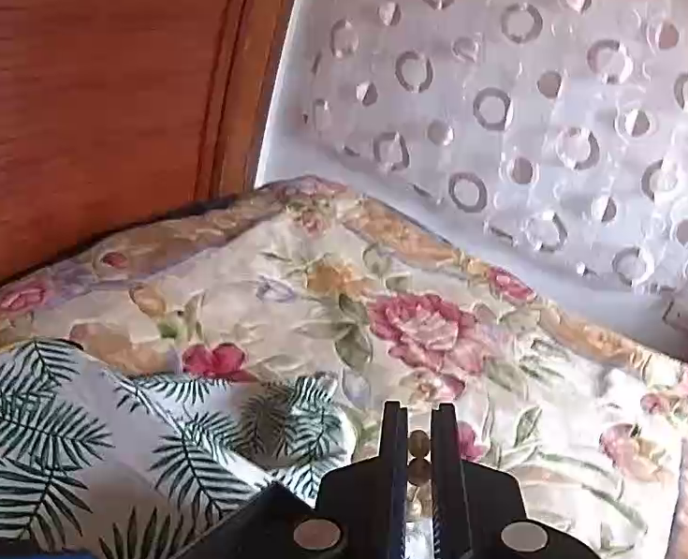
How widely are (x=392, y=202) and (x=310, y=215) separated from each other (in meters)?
0.923

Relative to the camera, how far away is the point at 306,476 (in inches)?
25.81

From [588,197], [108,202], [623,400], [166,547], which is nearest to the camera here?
[166,547]

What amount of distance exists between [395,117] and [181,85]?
1.094 meters

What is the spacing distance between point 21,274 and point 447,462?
1.105 meters

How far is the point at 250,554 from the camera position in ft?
0.245

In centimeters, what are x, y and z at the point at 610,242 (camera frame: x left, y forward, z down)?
(-92.0, 184.5, -12.8)

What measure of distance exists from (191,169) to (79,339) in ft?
2.102

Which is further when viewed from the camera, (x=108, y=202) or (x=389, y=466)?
(x=108, y=202)

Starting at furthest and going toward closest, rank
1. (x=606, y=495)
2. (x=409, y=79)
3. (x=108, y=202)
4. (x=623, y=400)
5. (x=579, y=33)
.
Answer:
(x=409, y=79) > (x=579, y=33) > (x=108, y=202) > (x=623, y=400) > (x=606, y=495)

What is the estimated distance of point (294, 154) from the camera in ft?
7.780

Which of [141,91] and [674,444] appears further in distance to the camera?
[141,91]

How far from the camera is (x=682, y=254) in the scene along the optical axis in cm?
171.6

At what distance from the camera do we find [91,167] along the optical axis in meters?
1.053

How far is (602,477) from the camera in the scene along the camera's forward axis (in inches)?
33.27

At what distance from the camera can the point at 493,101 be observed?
1889 mm

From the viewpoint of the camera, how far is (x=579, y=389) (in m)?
1.059

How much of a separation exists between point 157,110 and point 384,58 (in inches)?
44.91

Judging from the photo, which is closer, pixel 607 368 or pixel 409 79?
pixel 607 368

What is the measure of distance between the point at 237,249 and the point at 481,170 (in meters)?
1.162

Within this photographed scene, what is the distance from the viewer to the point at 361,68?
2096 mm

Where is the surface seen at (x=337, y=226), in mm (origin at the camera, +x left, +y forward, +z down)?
(16, 1352, -125)

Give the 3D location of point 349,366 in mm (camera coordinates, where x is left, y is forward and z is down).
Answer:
(-8, 973, 147)
